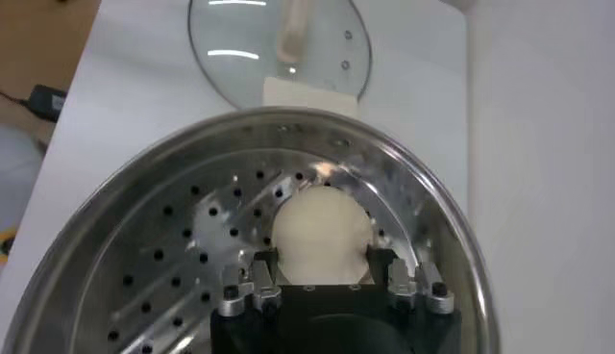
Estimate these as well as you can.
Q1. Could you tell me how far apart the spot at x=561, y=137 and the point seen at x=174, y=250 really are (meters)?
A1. The vector from the spot at x=561, y=137 to the point seen at x=174, y=250 has a length of 0.509 m.

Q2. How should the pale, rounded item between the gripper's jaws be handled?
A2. It should be held with gentle, even pressure so that it is not squashed or dropped.

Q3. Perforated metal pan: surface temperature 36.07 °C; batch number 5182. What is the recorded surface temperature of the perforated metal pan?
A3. The recorded surface temperature of the perforated metal pan is 36.07 °C.

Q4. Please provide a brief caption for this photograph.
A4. Gripper at a metal steamer

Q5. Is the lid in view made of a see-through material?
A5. Yes, it is transparent.

